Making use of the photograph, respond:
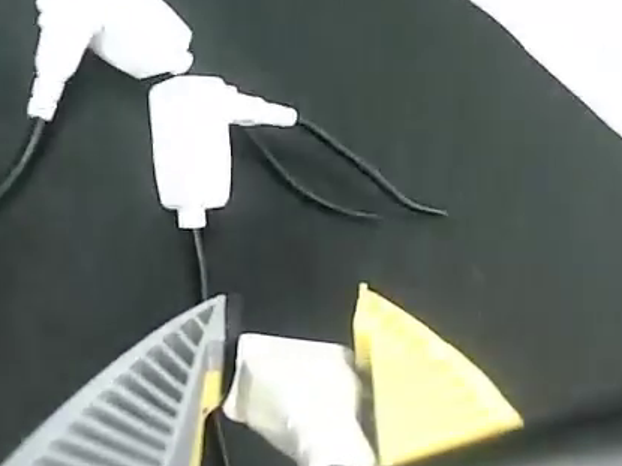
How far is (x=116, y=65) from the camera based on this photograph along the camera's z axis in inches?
9.85

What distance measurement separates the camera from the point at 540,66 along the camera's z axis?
0.453 metres

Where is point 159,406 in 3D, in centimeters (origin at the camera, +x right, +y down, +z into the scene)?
(-2.1, 2.4, 9.5)

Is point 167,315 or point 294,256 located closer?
point 167,315

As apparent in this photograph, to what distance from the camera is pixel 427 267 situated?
1.207 feet

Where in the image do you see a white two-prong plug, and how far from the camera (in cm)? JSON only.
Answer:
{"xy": [287, 403], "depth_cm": 10.7}

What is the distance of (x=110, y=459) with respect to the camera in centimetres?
8.6

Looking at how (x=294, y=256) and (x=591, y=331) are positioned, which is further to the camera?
(x=591, y=331)

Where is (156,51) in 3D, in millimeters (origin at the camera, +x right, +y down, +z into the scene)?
(-56, -66, 244)

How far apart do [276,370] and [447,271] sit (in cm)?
27.7

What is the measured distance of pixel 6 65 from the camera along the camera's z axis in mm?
236

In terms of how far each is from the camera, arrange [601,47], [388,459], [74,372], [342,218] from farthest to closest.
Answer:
[601,47] → [342,218] → [74,372] → [388,459]

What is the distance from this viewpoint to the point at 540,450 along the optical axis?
0.061 m

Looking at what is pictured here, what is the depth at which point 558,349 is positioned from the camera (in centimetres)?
43.9

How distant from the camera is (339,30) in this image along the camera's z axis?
0.339 metres

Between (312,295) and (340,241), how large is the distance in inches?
1.25

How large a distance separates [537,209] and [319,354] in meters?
0.350

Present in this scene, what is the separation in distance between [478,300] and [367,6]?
17.5 centimetres
